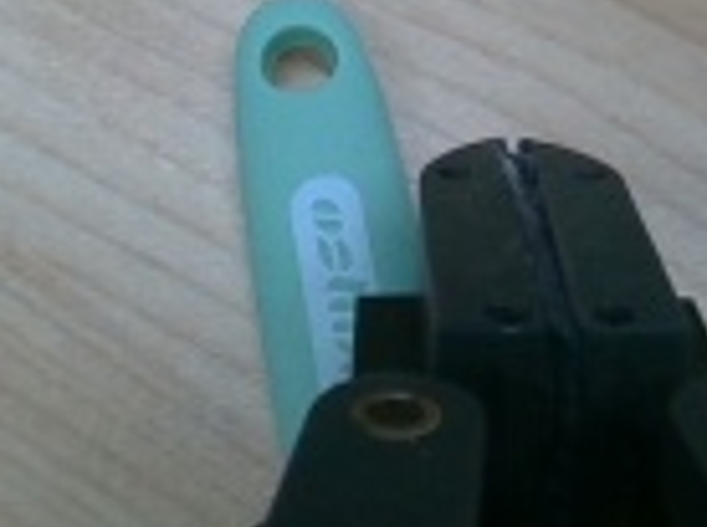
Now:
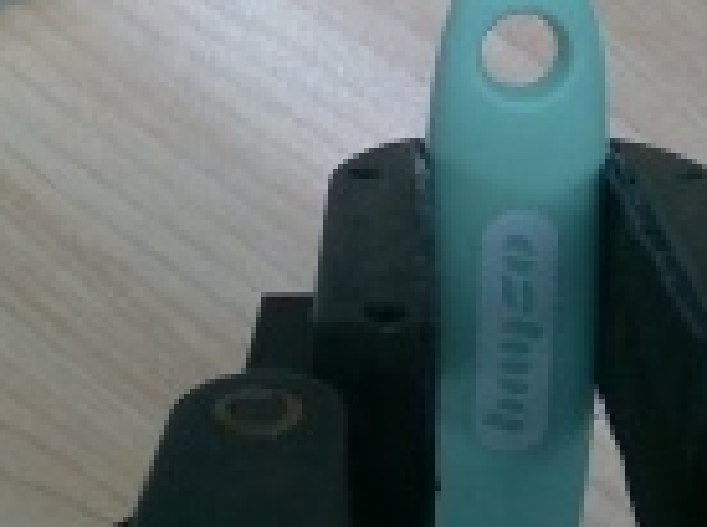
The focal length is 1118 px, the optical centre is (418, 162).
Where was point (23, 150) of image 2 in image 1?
out of view
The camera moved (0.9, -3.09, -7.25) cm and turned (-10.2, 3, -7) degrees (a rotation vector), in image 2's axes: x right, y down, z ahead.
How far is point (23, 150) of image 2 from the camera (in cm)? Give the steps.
Match in image 1: out of view, so can't triangulate
Estimated depth ≈ 18.9 cm
